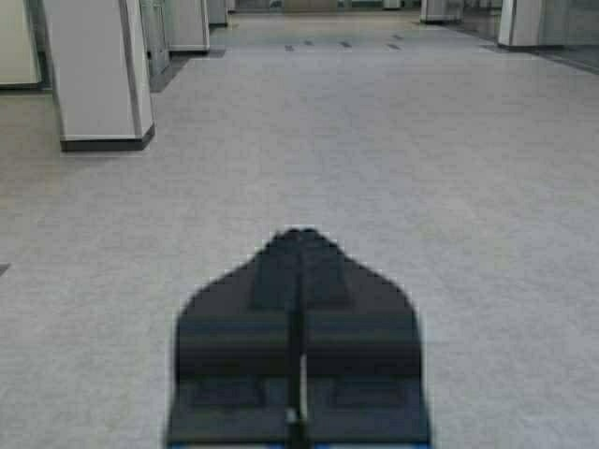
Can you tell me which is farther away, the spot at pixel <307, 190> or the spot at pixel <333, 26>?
The spot at pixel <333, 26>.
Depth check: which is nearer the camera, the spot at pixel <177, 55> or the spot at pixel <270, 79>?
The spot at pixel <270, 79>.
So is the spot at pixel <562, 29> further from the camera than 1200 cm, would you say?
No.
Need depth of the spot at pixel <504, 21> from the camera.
904 cm.
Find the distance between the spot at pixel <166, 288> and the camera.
236 cm.
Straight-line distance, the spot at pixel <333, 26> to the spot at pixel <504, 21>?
391 cm.
